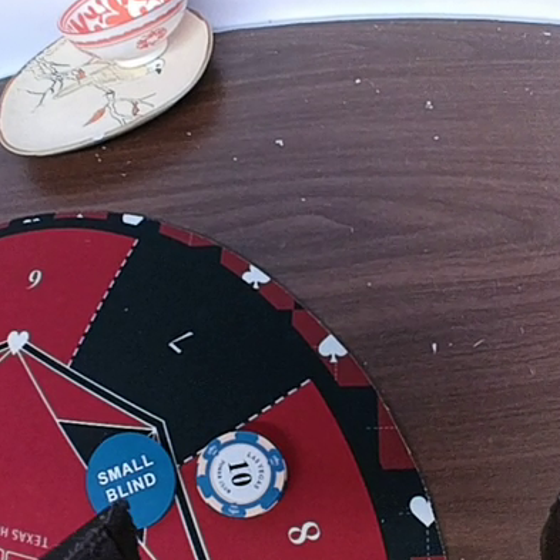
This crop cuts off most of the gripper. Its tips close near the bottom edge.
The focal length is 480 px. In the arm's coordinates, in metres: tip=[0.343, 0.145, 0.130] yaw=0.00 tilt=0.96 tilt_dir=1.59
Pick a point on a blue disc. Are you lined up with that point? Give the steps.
Blue disc: pixel (128, 468)
Where the gripper would land, going straight down: (355, 542)
Gap right in the image ≈ -0.108 m
Gap up in the image ≈ 0.030 m
Image right, in the arm's axes = (cos(yaw), sin(yaw)) = (cos(0.00), sin(0.00)) = (1.000, 0.000)
Image up, in the arm's axes = (-sin(yaw), cos(yaw)) = (0.000, 1.000)
Move = gap right × image right + gap up × image up = -0.108 × (1.000, 0.000) + 0.030 × (0.000, 1.000) = (-0.108, 0.030) m
New position = tip + move = (0.343, 0.145) + (-0.108, 0.030) = (0.235, 0.175) m
Length of the move = √((-0.108)² + 0.030²) = 0.112 m
Lined up (within 0.02 m)? 0.112 ≥ 0.02, so no
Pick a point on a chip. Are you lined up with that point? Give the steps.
Chip: pixel (240, 465)
Where the gripper would land, going straight down: (355, 542)
Gap right in the image ≈ -0.051 m
Gap up in the image ≈ 0.034 m
Image right, in the arm's axes = (cos(yaw), sin(yaw)) = (cos(0.00), sin(0.00)) = (1.000, 0.000)
Image up, in the arm's axes = (-sin(yaw), cos(yaw)) = (0.000, 1.000)
Move = gap right × image right + gap up × image up = -0.051 × (1.000, 0.000) + 0.034 × (0.000, 1.000) = (-0.051, 0.034) m
New position = tip + move = (0.343, 0.145) + (-0.051, 0.034) = (0.292, 0.179) m
Length of the move = √((-0.051)² + 0.034²) = 0.061 m
Lined up (within 0.02 m)? 0.061 ≥ 0.02, so no
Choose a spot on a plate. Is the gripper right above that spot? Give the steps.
Plate: pixel (69, 101)
Where the gripper would land, going straight down: (355, 542)
Gap right in the image ≈ -0.228 m
Gap up in the image ≈ 0.309 m
Image right, in the arm's axes = (cos(yaw), sin(yaw)) = (cos(0.00), sin(0.00)) = (1.000, 0.000)
Image up, in the arm's axes = (-sin(yaw), cos(yaw)) = (0.000, 1.000)
Move = gap right × image right + gap up × image up = -0.228 × (1.000, 0.000) + 0.309 × (0.000, 1.000) = (-0.228, 0.309) m
New position = tip + move = (0.343, 0.145) + (-0.228, 0.309) = (0.115, 0.454) m
Length of the move = √((-0.228)² + 0.309²) = 0.384 m
Lined up (within 0.02 m)? 0.384 ≥ 0.02, so no
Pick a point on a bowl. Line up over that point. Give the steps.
Bowl: pixel (138, 2)
Where the gripper would land, going straight down: (355, 542)
Gap right in the image ≈ -0.180 m
Gap up in the image ≈ 0.407 m
Image right, in the arm's axes = (cos(yaw), sin(yaw)) = (cos(0.00), sin(0.00)) = (1.000, 0.000)
Image up, in the arm's axes = (-sin(yaw), cos(yaw)) = (0.000, 1.000)
Move = gap right × image right + gap up × image up = -0.180 × (1.000, 0.000) + 0.407 × (0.000, 1.000) = (-0.180, 0.407) m
New position = tip + move = (0.343, 0.145) + (-0.180, 0.407) = (0.163, 0.552) m
Length of the move = √((-0.180)² + 0.407²) = 0.445 m
Lined up before moving (within 0.02 m)? 0.445 ≥ 0.02, so no
